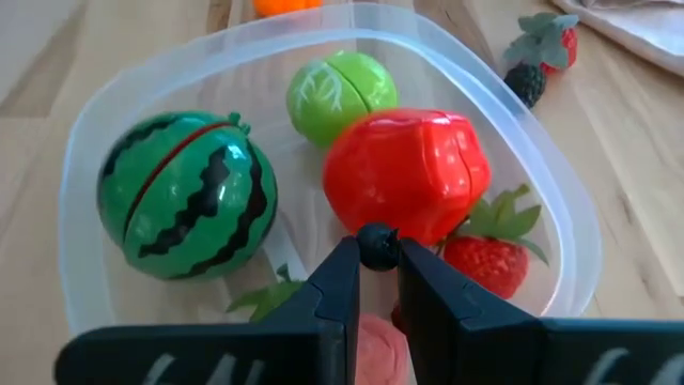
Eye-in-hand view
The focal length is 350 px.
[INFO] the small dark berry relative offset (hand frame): left by 2 millimeters, up by 4 millimeters and back by 3 millimeters
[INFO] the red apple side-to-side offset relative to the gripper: right by 8 millimeters
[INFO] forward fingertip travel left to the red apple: 10 millimeters
